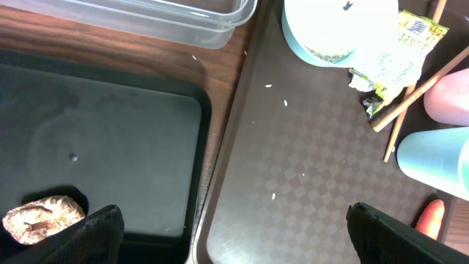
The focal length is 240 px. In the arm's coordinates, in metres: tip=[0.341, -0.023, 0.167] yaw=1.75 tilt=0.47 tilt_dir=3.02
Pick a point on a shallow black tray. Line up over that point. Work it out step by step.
Shallow black tray: pixel (105, 127)
Where the gripper would land: (211, 161)
Gap right in the picture: about -0.112 m
Gap up in the picture: about 0.036 m
Picture right, in the arm's axes = (cos(yaw), sin(yaw)) = (cos(1.75), sin(1.75)) = (-0.178, 0.984)
Picture up, in the arm's axes = (-sin(yaw), cos(yaw)) = (-0.984, -0.178)
Move = gap right * picture right + gap up * picture up = -0.112 * (-0.178, 0.984) + 0.036 * (-0.984, -0.178) = (-0.015, -0.117) m
Goal = tip + move = (0.341, -0.023) + (-0.015, -0.117) = (0.326, -0.140) m
Length of the move = sqrt((-0.015)^2 + (-0.117)^2) = 0.118 m
Lined up to begin with (within 0.02 m)? 0.118 >= 0.02, so no
